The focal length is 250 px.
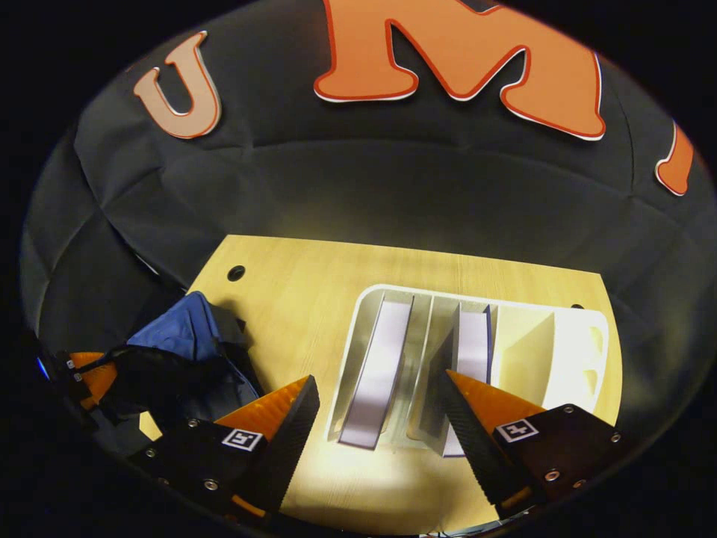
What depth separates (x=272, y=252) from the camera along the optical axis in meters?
0.636

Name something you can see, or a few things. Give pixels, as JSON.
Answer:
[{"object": "bookshelf", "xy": [583, 351]}]

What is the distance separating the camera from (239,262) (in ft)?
2.071

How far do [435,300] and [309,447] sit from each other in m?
0.378

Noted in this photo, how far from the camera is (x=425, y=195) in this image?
38.2cm

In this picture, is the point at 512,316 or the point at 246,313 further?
the point at 246,313

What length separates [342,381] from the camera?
263mm

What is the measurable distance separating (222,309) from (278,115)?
1.419ft

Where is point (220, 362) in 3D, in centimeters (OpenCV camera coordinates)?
(-25.1, 18.8, 35.0)

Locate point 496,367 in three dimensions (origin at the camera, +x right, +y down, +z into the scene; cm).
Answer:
(25.2, 20.4, 35.4)

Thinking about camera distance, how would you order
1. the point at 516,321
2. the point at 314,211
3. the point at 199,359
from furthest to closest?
1. the point at 314,211
2. the point at 199,359
3. the point at 516,321

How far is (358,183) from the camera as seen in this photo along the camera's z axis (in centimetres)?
39.2

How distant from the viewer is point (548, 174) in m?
0.242

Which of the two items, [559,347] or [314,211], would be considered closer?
[559,347]

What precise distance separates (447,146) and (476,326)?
261 mm

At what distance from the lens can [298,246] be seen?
632 millimetres

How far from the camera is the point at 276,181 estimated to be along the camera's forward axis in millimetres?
405

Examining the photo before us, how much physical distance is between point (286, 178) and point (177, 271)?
0.609m
